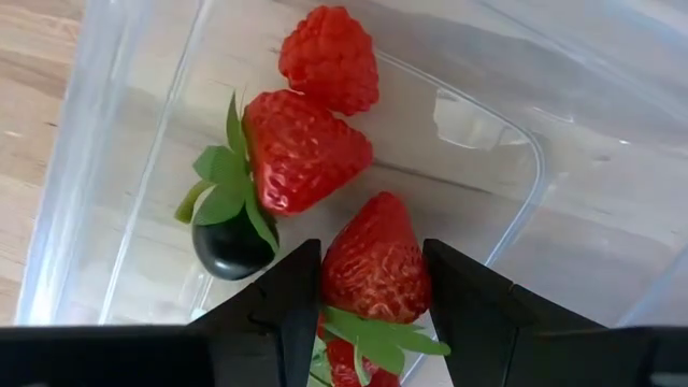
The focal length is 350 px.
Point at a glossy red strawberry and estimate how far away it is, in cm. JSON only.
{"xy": [309, 151], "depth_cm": 8.5}
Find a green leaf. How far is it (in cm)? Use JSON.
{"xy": [223, 203], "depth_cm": 9.3}
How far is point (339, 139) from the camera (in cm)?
8.8
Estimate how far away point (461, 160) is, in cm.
10.9
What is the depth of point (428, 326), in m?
0.111
